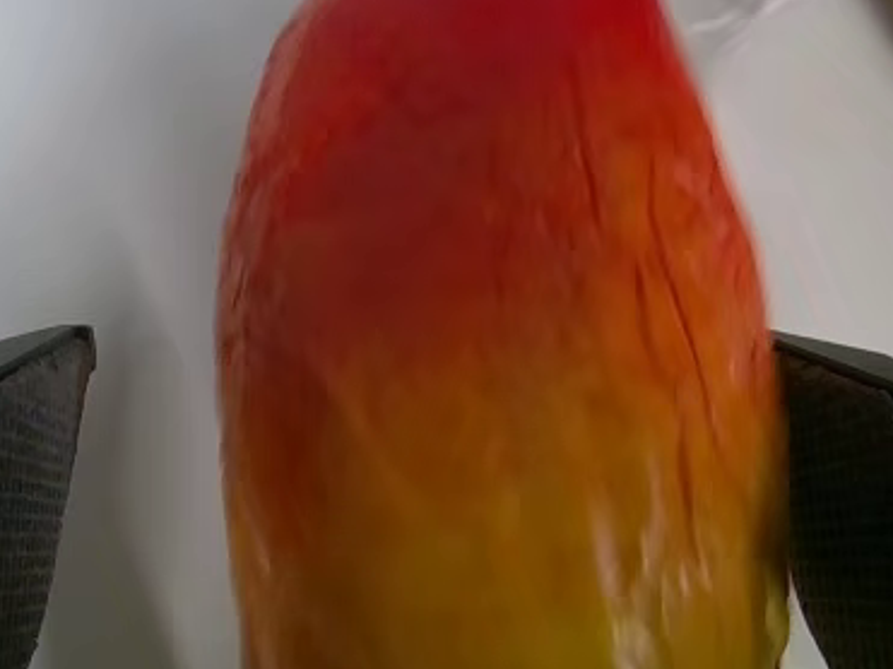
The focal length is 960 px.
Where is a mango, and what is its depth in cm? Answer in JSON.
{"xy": [497, 410], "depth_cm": 6.5}
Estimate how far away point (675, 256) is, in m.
0.071
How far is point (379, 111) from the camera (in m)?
0.078
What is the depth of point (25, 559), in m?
0.081
